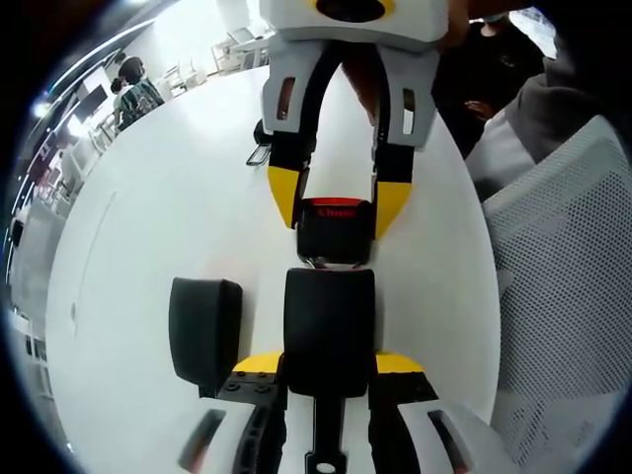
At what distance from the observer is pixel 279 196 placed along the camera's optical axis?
0.427 feet

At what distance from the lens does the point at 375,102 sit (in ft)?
0.36

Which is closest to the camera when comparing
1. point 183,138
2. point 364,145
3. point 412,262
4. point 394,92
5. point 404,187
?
point 394,92

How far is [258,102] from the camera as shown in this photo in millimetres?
251

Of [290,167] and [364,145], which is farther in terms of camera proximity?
[364,145]

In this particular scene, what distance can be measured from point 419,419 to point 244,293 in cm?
13.1

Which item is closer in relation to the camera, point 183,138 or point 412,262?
point 412,262

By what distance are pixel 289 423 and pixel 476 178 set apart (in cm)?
31.5

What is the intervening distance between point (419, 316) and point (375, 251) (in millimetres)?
56

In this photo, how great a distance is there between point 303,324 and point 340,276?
0.03 metres

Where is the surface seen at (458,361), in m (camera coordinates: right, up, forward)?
(0.093, -0.077, 0.111)

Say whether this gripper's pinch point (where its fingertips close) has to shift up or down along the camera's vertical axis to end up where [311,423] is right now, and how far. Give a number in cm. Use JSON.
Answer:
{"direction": "down", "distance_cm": 5.3}

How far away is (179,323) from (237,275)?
5.8cm

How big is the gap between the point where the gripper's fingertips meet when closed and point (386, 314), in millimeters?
43

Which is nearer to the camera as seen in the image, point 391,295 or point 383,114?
point 383,114

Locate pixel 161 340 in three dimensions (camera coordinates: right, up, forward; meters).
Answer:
(-0.142, -0.075, 0.126)

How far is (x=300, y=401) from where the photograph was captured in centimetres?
11.0

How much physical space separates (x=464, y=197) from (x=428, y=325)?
0.411ft

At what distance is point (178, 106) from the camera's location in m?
0.32

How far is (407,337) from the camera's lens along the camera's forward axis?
0.403 ft

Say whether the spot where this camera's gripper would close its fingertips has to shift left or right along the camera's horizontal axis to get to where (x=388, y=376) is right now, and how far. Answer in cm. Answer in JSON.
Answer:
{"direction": "right", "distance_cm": 2.3}

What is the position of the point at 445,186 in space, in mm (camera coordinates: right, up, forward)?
(113, 63, 168)

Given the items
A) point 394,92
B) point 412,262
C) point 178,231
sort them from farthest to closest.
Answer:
point 178,231 → point 412,262 → point 394,92

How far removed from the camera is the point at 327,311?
0.344 feet

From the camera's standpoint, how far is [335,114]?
8.59 inches

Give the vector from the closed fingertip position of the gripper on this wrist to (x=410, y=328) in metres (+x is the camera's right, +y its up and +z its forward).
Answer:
(0.052, 0.008, 0.009)

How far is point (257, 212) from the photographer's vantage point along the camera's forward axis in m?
0.17
